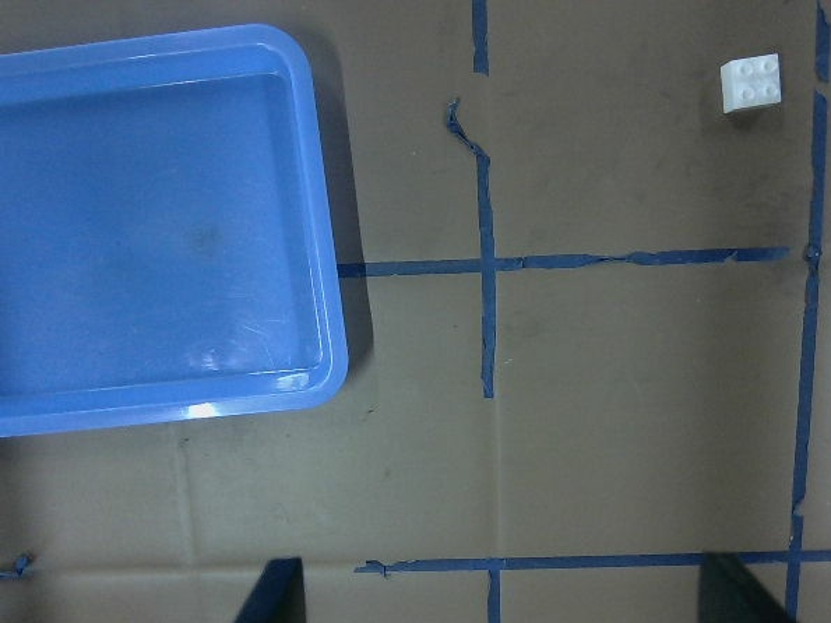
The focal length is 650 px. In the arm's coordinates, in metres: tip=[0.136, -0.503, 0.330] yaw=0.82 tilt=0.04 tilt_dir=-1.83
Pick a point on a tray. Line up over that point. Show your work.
Tray: at (169, 275)
Spot straight below the gripper: (482, 363)
Offset right in the image ≈ -0.234 m
Offset up in the image ≈ 0.069 m
Image right, in the arm's axes = (cos(yaw), sin(yaw)) = (cos(0.82), sin(0.82)) = (0.682, 0.731)
Image up, in the arm's axes = (-sin(yaw), cos(yaw)) = (-0.731, 0.682)
Move = offset right · image right + offset up · image up = -0.234 · (0.682, 0.731) + 0.069 · (-0.731, 0.682) = (-0.210, -0.124) m
Goal = tip + move = (0.136, -0.503) + (-0.210, -0.124) = (-0.074, -0.627) m
Distance to move = √((-0.210)² + (-0.124)²) = 0.244 m
Lined up already (within 0.02 m)? 0.244 ≥ 0.02, so no
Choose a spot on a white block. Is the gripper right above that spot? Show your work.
White block: at (749, 80)
Spot straight below the gripper: (482, 363)
Offset right in the image ≈ 0.180 m
Offset up in the image ≈ 0.194 m
Image right, in the arm's axes = (cos(yaw), sin(yaw)) = (cos(0.82), sin(0.82)) = (0.682, 0.731)
Image up, in the arm's axes = (-sin(yaw), cos(yaw)) = (-0.731, 0.682)
Move = offset right · image right + offset up · image up = 0.180 · (0.682, 0.731) + 0.194 · (-0.731, 0.682) = (-0.019, 0.264) m
Goal = tip + move = (0.136, -0.503) + (-0.019, 0.264) = (0.117, -0.239) m
Distance to move = √((-0.019)² + 0.264²) = 0.265 m
Lined up (within 0.02 m)? 0.265 ≥ 0.02, so no
